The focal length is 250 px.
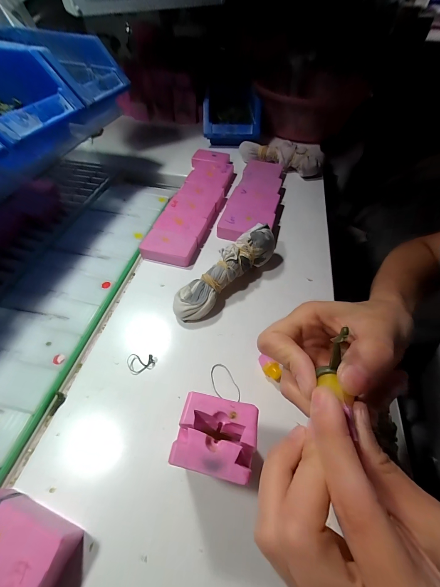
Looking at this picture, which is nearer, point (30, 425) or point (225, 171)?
point (30, 425)

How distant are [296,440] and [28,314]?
0.29m

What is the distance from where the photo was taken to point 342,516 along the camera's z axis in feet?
0.29

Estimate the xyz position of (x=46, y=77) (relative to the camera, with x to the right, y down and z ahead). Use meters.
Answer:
(-0.196, -0.244, 0.281)

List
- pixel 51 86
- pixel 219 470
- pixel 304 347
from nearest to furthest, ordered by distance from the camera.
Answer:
pixel 219 470 → pixel 304 347 → pixel 51 86

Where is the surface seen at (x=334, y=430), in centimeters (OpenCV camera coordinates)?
(4.8, 5.7, 10.4)

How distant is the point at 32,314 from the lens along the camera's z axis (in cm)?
27.3

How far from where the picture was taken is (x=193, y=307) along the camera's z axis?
0.27 metres

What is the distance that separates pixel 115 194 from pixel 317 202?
354 millimetres

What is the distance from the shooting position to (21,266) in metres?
0.32

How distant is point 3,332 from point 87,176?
0.34 meters

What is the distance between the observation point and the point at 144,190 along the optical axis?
0.44 meters

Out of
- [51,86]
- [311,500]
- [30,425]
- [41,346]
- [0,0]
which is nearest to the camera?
[311,500]

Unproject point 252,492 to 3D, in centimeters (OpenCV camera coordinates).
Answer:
(2.5, 15.1, 18.9)

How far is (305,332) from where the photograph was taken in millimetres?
161

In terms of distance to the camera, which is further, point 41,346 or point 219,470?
point 41,346

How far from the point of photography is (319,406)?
0.11 meters

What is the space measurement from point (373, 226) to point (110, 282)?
1.03 meters

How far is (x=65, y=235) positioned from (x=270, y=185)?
1.091ft

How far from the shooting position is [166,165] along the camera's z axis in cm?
50.8

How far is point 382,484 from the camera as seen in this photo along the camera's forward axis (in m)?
0.10

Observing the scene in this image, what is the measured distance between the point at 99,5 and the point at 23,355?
1.543ft

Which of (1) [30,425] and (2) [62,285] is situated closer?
(1) [30,425]
